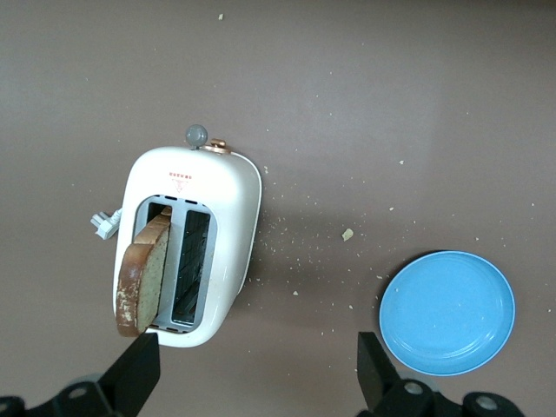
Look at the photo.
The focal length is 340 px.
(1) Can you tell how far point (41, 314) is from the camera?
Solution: Roughly 0.556 metres
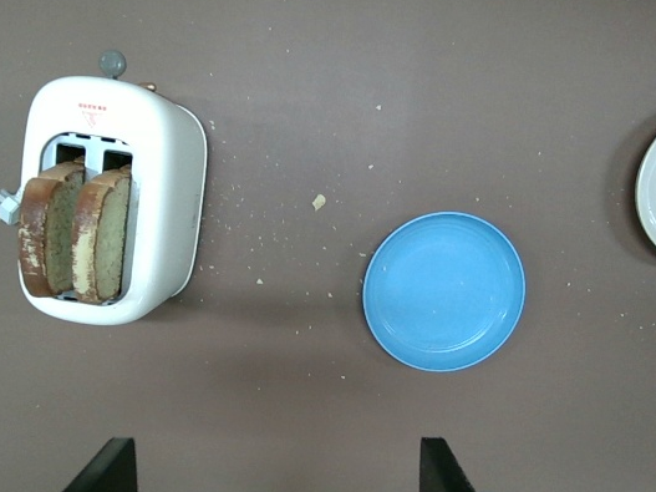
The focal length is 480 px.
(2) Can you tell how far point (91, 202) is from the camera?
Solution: Roughly 0.357 metres
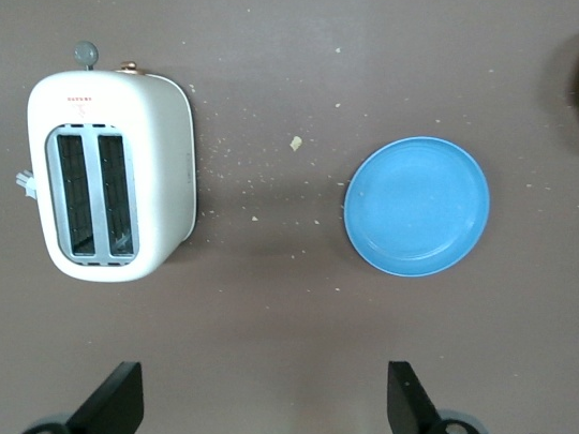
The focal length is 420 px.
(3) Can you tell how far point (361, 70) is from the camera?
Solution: Roughly 0.541 metres
